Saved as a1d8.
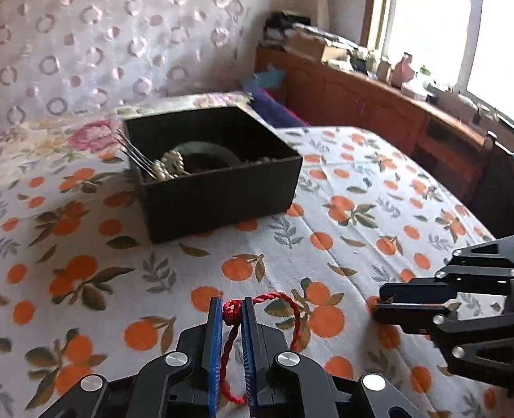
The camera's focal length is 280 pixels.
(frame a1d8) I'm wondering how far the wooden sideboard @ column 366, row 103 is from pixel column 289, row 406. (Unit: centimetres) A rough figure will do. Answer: 158 cm
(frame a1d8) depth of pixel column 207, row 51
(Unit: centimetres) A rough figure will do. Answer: 184 cm
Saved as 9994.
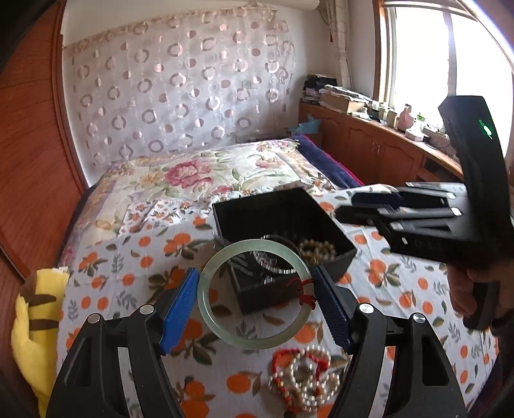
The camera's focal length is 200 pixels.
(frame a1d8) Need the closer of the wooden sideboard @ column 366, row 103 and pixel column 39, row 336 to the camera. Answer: pixel column 39, row 336
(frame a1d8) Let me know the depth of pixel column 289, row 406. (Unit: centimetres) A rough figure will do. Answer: 6 cm
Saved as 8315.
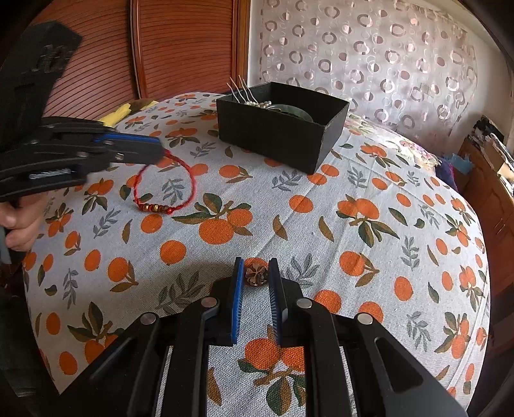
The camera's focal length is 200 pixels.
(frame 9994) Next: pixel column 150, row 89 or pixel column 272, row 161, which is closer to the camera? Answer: pixel column 272, row 161
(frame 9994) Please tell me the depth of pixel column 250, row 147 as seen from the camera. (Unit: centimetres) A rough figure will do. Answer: 125 cm
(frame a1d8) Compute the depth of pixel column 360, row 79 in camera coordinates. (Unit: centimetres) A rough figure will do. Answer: 135 cm
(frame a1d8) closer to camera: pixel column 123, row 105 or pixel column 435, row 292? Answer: pixel column 435, row 292
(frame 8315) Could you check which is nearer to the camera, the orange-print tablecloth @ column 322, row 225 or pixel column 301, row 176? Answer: the orange-print tablecloth @ column 322, row 225
